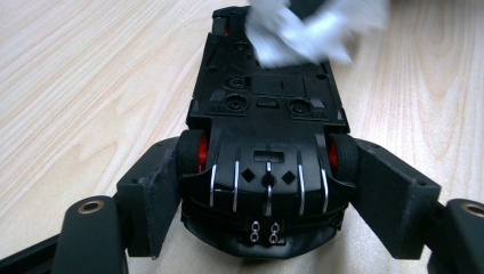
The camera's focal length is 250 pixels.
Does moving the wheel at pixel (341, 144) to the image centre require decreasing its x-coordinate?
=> Yes
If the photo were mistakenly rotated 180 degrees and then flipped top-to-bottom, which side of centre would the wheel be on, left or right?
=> Left
